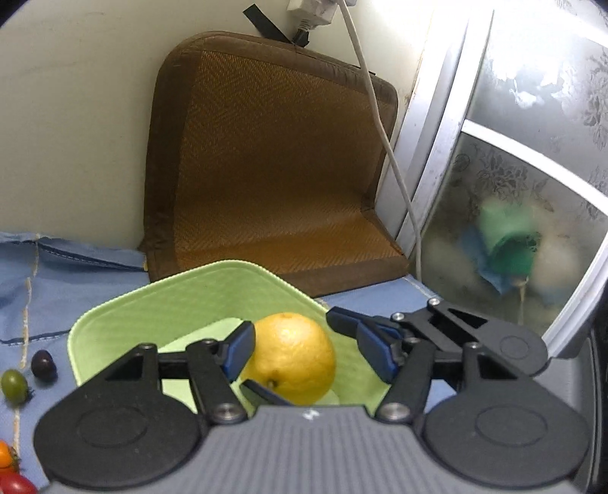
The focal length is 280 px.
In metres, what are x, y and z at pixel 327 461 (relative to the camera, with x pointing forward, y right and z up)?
(0.045, 0.003, -0.039)

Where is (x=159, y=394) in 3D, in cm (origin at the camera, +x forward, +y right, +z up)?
(6.1, -4.0, -3.5)

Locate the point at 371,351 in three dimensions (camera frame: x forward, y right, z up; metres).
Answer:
(0.121, 0.027, -0.041)

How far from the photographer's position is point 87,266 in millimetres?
240

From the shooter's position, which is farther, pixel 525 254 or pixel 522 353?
pixel 525 254

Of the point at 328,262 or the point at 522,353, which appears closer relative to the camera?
the point at 522,353

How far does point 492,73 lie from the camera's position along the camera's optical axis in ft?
1.059

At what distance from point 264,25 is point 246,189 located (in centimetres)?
20.3

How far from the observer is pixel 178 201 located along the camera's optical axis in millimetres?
290

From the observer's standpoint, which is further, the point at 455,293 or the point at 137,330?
the point at 455,293

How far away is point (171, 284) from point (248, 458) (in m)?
0.180

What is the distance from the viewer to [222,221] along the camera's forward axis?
33.4 cm

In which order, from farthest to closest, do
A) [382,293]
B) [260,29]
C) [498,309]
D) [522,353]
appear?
1. [498,309]
2. [382,293]
3. [260,29]
4. [522,353]

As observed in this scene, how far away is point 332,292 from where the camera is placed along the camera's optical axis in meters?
0.316

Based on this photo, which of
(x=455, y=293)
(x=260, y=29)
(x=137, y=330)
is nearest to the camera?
(x=137, y=330)

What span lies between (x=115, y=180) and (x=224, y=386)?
0.283 m

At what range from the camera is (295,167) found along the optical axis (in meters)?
0.349

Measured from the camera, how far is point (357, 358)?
185 millimetres

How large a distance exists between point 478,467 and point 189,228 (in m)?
0.340

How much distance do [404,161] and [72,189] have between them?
0.496m

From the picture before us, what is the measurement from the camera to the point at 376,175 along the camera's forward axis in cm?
46.5

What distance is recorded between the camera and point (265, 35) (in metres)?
0.237

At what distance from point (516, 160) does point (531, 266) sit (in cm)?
17.1
